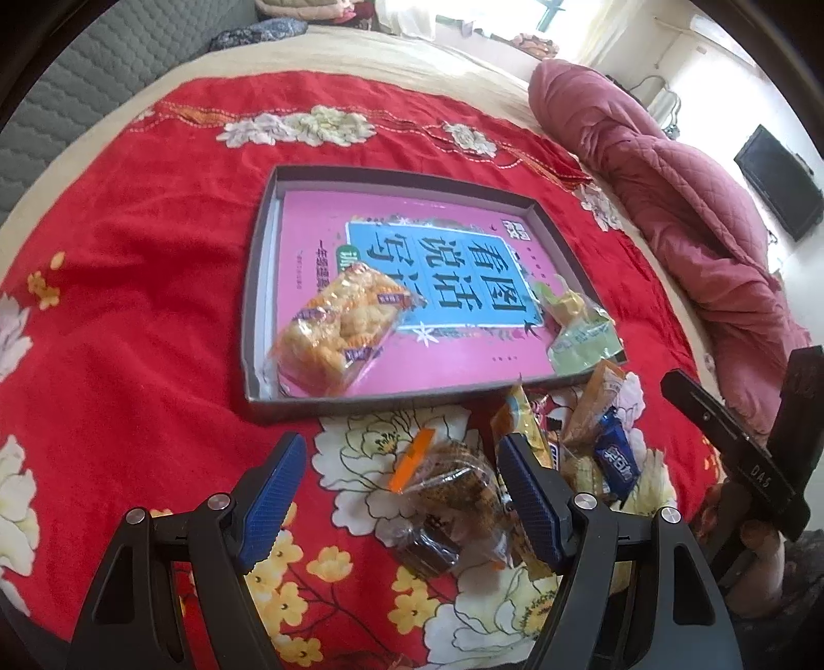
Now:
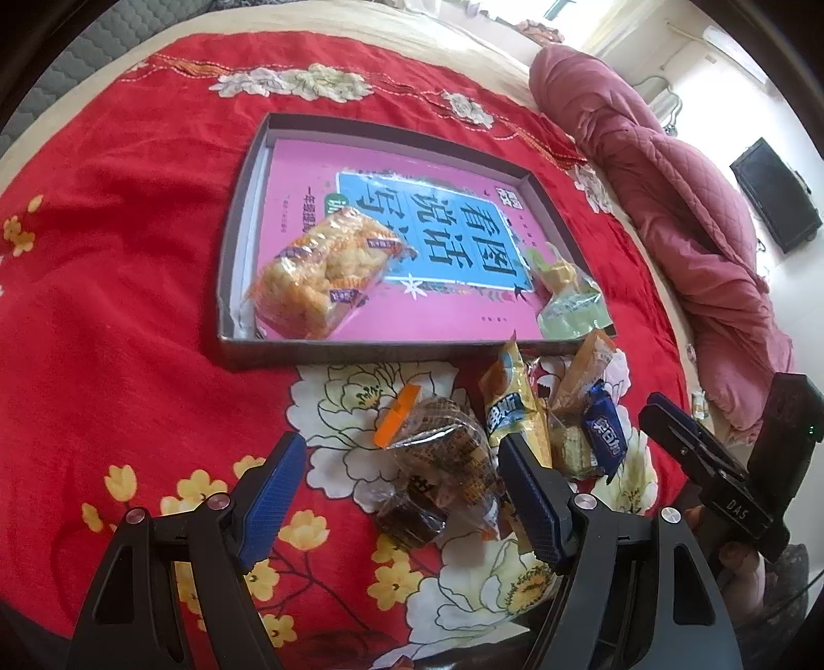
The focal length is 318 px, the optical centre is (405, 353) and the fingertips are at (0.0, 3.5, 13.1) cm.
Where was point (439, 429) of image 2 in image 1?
[449, 473]
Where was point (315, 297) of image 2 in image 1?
[331, 357]
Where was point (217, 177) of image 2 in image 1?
[231, 234]
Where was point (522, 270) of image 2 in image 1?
[532, 304]
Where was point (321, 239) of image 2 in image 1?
[334, 299]
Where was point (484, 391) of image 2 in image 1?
[494, 432]
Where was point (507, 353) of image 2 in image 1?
[513, 397]
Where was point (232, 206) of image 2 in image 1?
[248, 265]
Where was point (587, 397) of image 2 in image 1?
[598, 426]
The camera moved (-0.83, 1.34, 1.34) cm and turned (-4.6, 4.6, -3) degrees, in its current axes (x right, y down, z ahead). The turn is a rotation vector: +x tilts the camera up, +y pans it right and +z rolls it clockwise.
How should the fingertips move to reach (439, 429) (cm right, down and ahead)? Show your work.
In image 1: (449, 473)
Lens distortion: too large to triangulate
Depth: about 13.9 cm
Right of the camera = (x - centre x) * depth / focal length = (439 - 405) * 13.9 / 318 = 1.5 cm
Down from the camera = (y - centre y) * depth / focal length = (429 - 353) * 13.9 / 318 = 3.3 cm
Offset = (right, down, depth) - fingertips = (1.5, 3.3, 13.9) - (0.0, 3.5, 13.1) = (1.5, -0.2, 0.8) cm
Would closing now pinch that exact spot? maybe
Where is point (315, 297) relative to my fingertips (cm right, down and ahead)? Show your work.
In image 1: (331, 357)
Lens distortion: small
With the camera's turn undone = (331, 357) rotated by (4.6, -4.6, 3) degrees = (304, 327)
Parallax in y = 327 - 297 = 30 px
Pixels from centre = 327 - 353 = -26 px
Depth = (focal length * move down - pixels from centre * move ahead) / parallax = (318 * 1.34 - (-26) * 1.34) / 30 = (426.12 - (-34.84)) / 30 = 460.96 / 30 = 15.4 cm
Right of the camera: about -4.5 cm
Down from the camera: about -2.8 cm
Offset = (right, down, depth) - fingertips = (-4.5, -2.8, 15.4) - (0.0, 3.5, 13.1) = (-4.5, -6.3, 2.3) cm
Would closing now pinch that exact spot? no
